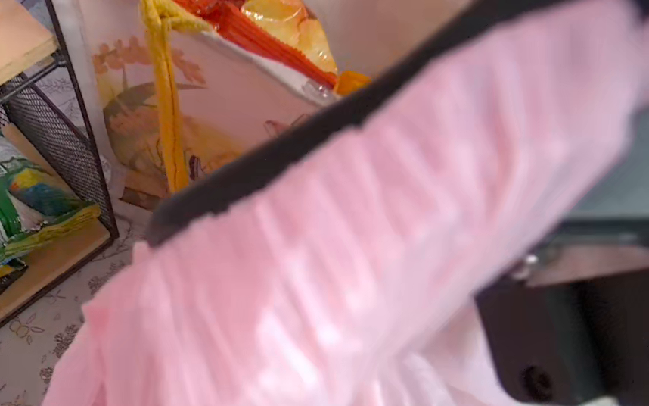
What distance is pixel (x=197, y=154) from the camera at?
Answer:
In this image, the depth of pixel (x=197, y=154) is roughly 0.327 metres.
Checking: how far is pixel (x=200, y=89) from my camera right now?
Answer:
Pixel (x=200, y=89) appears at a camera distance of 0.268 metres.
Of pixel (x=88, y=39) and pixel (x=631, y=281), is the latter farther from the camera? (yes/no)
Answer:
no
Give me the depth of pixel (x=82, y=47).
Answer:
The distance between the camera and pixel (x=82, y=47) comes out to 0.277 metres.
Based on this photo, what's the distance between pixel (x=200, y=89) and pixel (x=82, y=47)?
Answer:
Between pixel (x=200, y=89) and pixel (x=82, y=47), the distance is 0.073 metres.
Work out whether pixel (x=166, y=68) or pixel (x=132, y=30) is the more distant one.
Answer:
Checking pixel (x=166, y=68) against pixel (x=132, y=30), the farther from the camera turns out to be pixel (x=132, y=30).
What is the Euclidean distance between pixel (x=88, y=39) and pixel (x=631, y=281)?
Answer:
Between pixel (x=88, y=39) and pixel (x=631, y=281), the distance is 0.266 metres.
